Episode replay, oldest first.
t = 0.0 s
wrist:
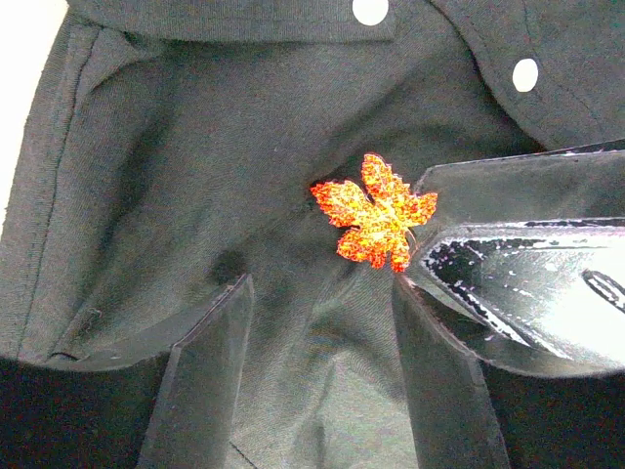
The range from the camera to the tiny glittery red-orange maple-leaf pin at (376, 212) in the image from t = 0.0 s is 14.1 cm.
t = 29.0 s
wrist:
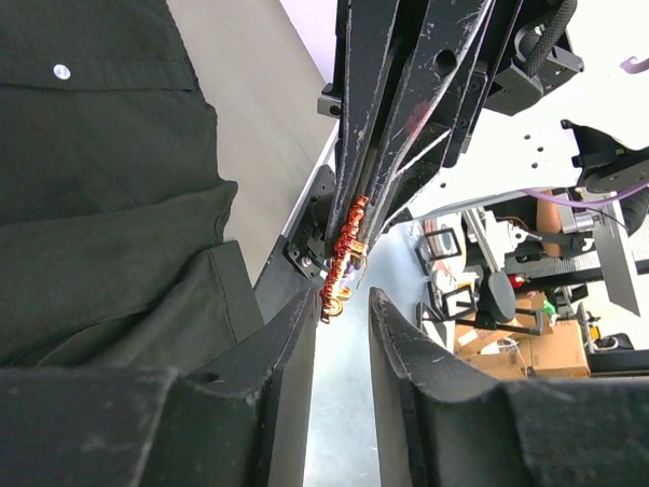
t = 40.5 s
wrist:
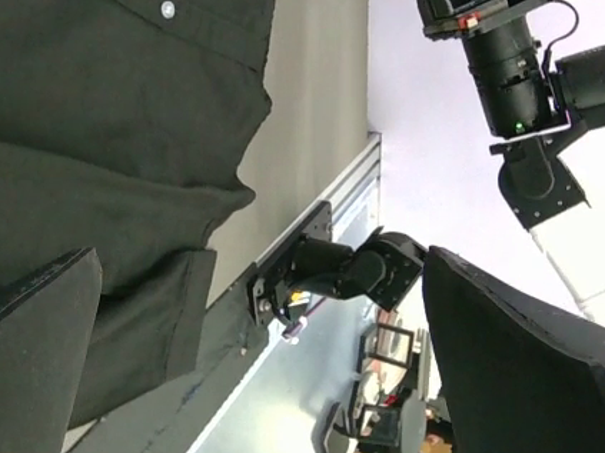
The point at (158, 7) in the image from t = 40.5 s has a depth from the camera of 36.9 cm.
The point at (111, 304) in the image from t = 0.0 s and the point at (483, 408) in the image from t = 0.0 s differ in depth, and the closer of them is the point at (483, 408) in the image from t = 0.0 s.
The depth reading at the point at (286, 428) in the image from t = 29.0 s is 6.9 cm.
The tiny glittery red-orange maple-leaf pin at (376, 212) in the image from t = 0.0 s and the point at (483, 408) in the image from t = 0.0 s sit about 8.5 cm from each other.
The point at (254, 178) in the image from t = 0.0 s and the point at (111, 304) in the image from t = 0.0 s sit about 7.0 cm from each other.
